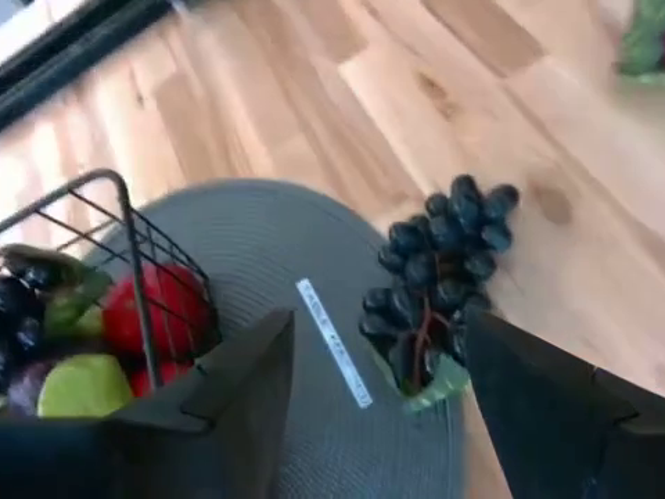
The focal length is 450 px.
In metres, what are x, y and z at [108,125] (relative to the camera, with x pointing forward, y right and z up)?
(0.457, -0.225, 0.125)

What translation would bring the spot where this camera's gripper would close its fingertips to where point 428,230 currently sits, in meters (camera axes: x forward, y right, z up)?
(0.149, 0.042, 0.031)

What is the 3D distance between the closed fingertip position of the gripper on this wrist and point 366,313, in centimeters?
15.4

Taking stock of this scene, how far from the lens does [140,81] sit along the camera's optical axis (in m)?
0.465

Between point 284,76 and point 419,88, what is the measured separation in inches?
4.89

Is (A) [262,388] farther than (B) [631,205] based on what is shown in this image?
No

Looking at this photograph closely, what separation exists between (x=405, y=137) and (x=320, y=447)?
22.3 centimetres

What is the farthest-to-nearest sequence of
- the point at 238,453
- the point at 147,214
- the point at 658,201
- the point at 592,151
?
the point at 147,214 > the point at 592,151 > the point at 658,201 > the point at 238,453

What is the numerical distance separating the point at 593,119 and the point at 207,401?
315 millimetres

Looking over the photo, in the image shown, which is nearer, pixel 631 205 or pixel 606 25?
pixel 631 205

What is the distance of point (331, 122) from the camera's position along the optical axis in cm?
36.3

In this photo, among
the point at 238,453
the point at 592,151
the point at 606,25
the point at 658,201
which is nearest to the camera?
the point at 238,453

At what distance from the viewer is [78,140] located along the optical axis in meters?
0.465

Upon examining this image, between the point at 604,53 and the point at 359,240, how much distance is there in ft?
0.699

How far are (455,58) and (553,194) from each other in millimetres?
136

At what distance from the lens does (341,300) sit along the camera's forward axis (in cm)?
30.7

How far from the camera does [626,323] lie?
0.801ft

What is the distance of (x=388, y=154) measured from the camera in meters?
0.335

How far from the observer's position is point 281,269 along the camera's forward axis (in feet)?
1.086

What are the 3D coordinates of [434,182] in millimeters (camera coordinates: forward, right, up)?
(315, 72, 47)

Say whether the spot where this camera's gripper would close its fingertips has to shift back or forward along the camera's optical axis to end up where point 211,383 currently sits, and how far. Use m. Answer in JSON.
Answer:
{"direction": "back", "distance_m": 0.041}

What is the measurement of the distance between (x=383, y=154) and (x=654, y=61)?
178mm

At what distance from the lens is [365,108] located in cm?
35.6

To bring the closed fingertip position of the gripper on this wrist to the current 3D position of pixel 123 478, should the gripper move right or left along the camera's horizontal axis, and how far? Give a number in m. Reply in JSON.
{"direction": "left", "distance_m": 0.031}

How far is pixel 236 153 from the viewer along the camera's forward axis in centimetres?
38.8

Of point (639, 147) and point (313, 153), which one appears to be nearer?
point (639, 147)

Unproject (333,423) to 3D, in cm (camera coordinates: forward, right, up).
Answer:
(28.1, 0.1, -10.9)
